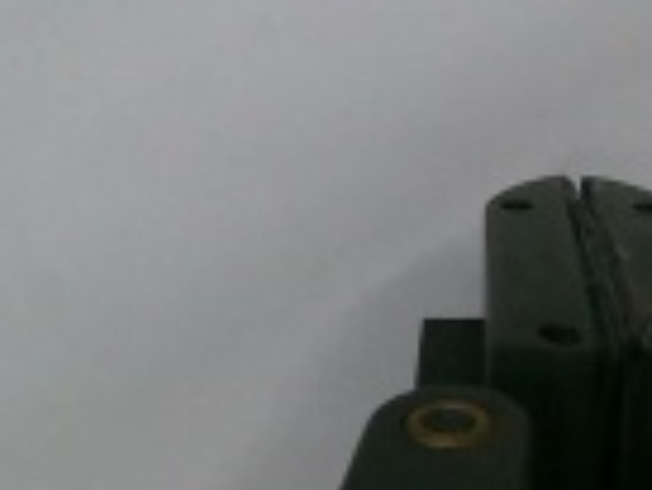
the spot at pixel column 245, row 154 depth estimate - 122 mm
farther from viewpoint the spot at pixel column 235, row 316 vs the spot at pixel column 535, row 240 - The spot at pixel column 235, row 316
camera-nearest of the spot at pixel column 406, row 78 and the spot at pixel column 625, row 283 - The spot at pixel column 625, row 283
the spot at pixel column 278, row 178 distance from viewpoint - 120 mm
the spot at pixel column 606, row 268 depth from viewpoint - 88 mm
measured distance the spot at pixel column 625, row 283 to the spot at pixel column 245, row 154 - 55 mm
